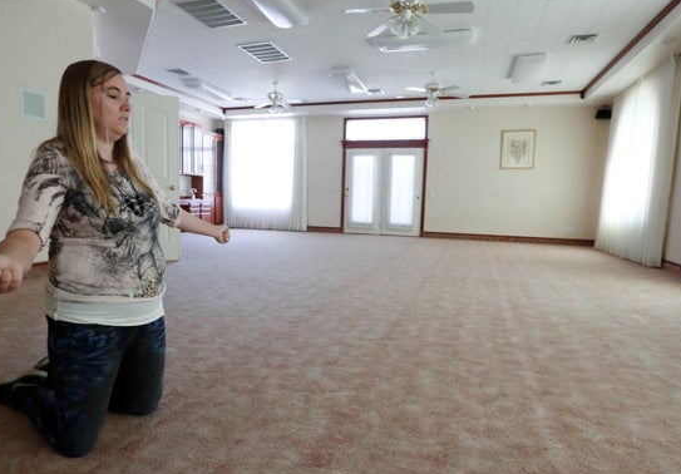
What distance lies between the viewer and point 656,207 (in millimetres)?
6272

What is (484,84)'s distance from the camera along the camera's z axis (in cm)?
840

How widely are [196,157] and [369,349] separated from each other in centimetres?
886

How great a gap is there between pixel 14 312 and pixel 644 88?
8220 mm

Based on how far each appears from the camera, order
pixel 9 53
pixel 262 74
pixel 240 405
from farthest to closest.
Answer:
pixel 262 74 > pixel 9 53 > pixel 240 405

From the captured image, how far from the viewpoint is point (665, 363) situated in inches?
93.0

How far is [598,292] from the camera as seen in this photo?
4.25 metres

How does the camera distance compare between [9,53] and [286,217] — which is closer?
[9,53]

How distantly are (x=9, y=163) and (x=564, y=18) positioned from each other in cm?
602

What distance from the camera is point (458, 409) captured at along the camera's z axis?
1.69 metres

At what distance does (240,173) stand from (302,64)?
14.8 feet

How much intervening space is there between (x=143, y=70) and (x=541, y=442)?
8.03 meters

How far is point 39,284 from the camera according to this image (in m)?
3.62

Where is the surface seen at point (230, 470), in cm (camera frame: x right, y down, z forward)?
(-32, 67, 122)

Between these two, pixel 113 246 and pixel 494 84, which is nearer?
pixel 113 246

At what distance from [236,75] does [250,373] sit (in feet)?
22.8

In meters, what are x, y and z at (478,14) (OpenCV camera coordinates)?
(1.56, -2.56, 5.36)

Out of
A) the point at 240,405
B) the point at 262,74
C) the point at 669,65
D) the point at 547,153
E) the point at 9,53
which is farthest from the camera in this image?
the point at 547,153

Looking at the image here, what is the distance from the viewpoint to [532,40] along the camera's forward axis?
20.2 ft

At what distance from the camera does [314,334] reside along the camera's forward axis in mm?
2551

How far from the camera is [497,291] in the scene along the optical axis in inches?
160

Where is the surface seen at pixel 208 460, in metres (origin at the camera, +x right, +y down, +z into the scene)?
(-0.39, 0.66, 1.25)
